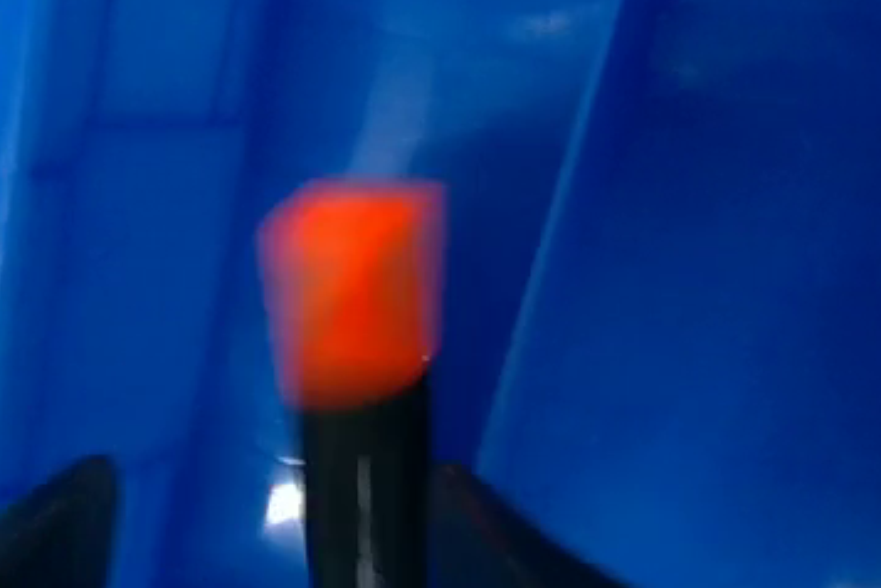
The fingertips would come level with the blue tub at (719, 43) after a forward move of 8 cm.
The fingertips would come level with the orange-capped highlighter at (351, 248) after a forward move of 3 cm.
For alignment with the orange-capped highlighter at (351, 248), the direction of travel is right.
The horizontal offset in the image from the tool tip to the blue tub at (719, 43) is 8 cm to the right.
